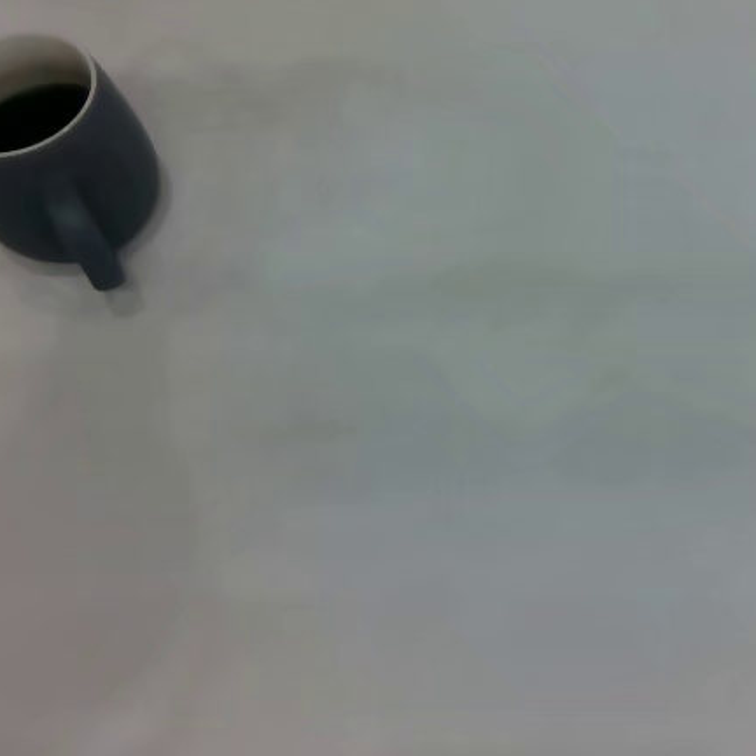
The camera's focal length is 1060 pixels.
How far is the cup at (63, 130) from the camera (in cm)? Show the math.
Real size ≈ 10.8 cm
Edge pixels: (63, 41), (63, 263)
Size in pixels = 263 - 41 = 222 px
Distance from the camera = focal length × real size / size in pixels = 1060 × 10.8 / 222 = 51.6 cm
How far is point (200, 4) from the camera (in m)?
0.643
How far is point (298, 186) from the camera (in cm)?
57.7
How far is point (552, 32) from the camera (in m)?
0.635
